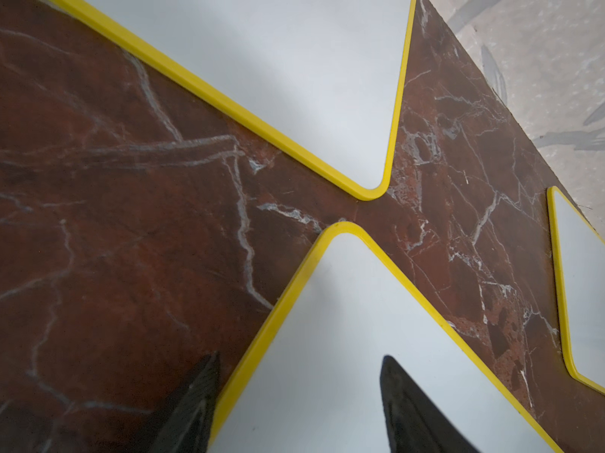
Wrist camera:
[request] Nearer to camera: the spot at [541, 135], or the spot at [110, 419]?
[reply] the spot at [110, 419]
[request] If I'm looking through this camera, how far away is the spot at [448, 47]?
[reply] roughly 10.5 inches
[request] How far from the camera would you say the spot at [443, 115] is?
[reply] roughly 9.1 inches
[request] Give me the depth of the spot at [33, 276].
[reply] roughly 3.0 inches
